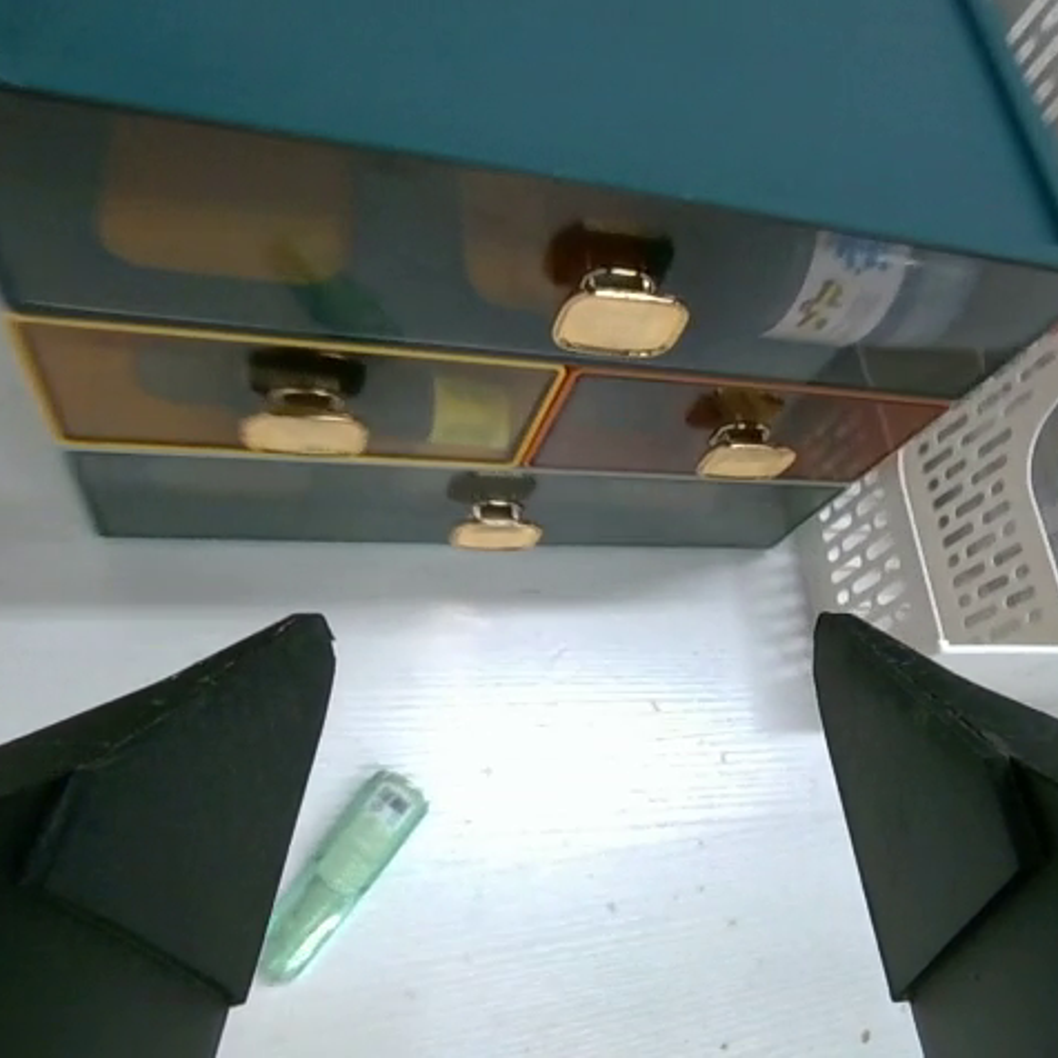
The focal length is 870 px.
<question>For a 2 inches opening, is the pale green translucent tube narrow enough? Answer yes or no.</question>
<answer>yes</answer>
